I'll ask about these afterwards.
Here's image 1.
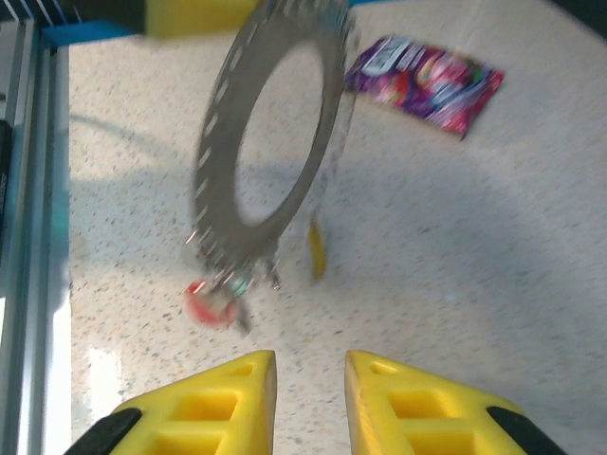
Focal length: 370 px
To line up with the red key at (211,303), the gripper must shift left.
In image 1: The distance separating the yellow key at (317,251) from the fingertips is 21.9 cm.
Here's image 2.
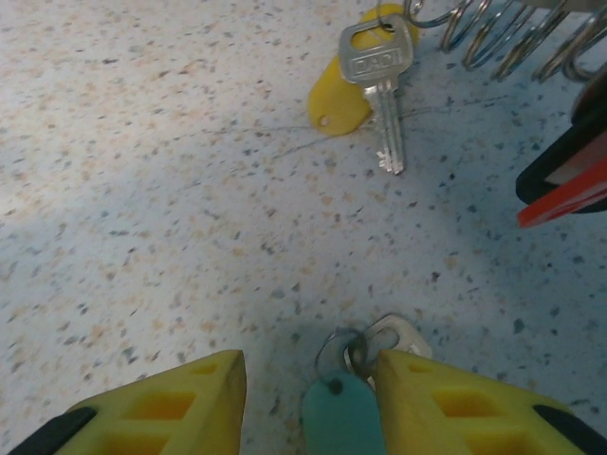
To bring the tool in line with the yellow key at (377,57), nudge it right.
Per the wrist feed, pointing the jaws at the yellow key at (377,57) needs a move up.
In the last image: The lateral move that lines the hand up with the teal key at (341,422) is 0.9 cm to the right.
